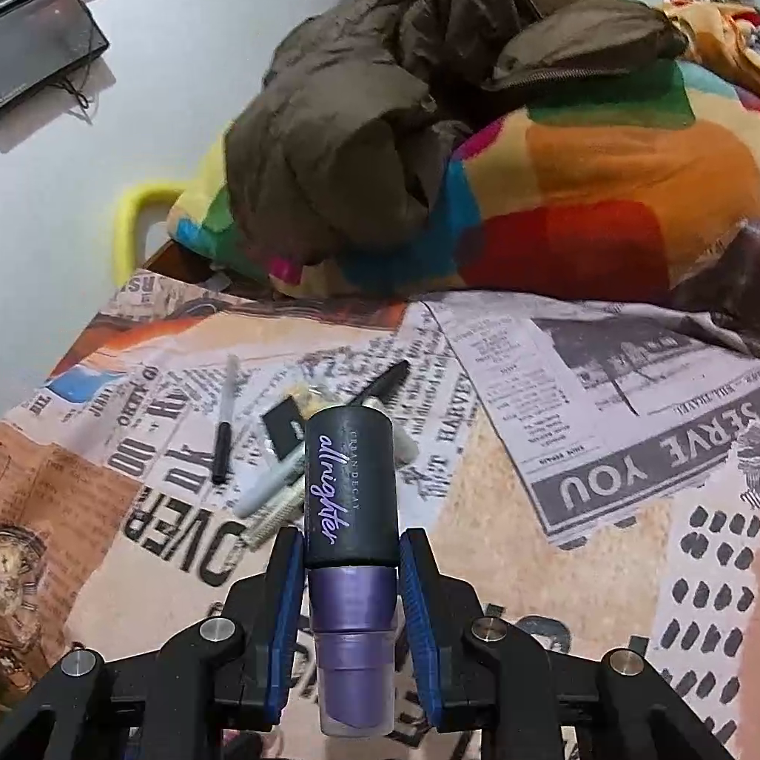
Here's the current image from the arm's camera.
At which pixel can you see a multicoloured blanket, and how far away, in cm? Answer: 581,186, 26.7 centimeters
Give the pixel coordinates of a brown jacket. Answer: 396,105
how long is the black cap seen at 351,556 actually, not in the image
(in cm) Just the number. Answer: 4.2
